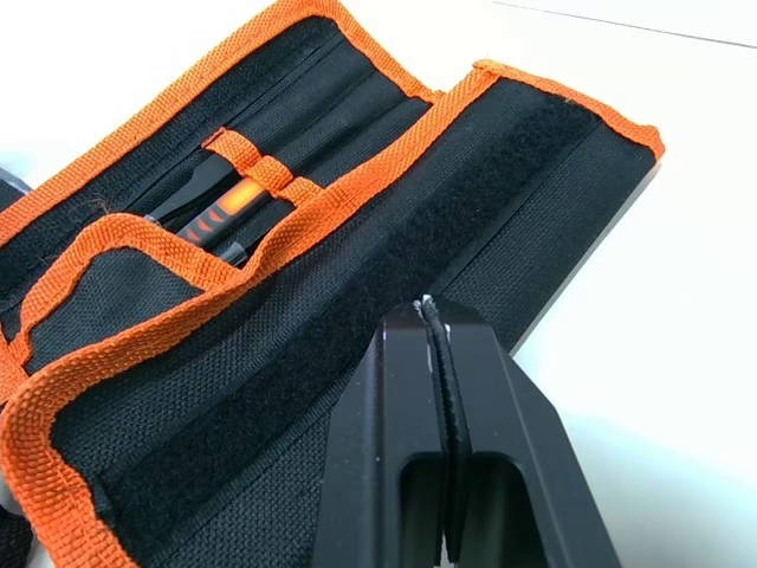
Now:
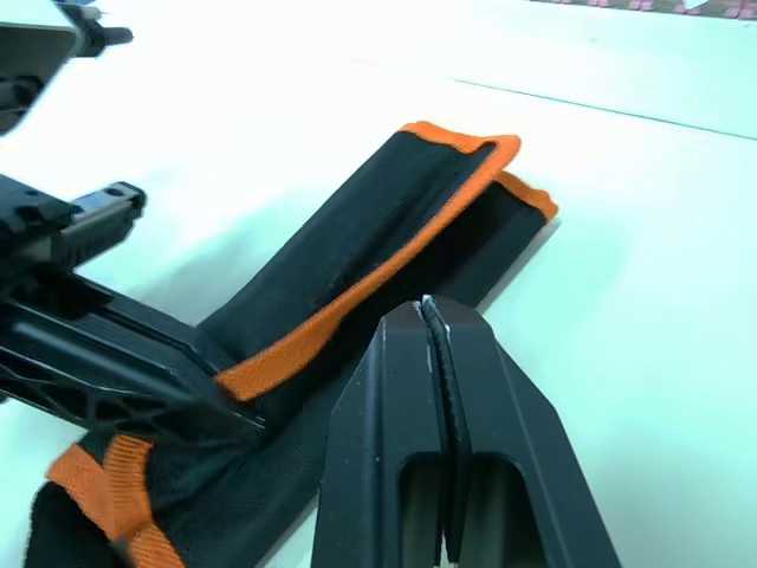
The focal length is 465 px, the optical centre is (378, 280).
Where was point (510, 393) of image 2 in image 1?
on the gripper
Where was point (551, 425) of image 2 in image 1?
on the gripper
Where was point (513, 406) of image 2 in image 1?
on the gripper
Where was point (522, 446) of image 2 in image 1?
on the gripper
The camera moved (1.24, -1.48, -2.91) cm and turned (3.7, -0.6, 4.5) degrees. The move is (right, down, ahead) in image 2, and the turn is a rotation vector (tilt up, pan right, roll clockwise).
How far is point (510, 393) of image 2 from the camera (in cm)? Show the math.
Same point in image 1: it moves with the camera, so can't triangulate
Depth by eye ≈ 6.5 cm
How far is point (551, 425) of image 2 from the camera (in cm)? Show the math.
Same point in image 1: it moves with the camera, so can't triangulate
Depth by eye ≈ 6.2 cm
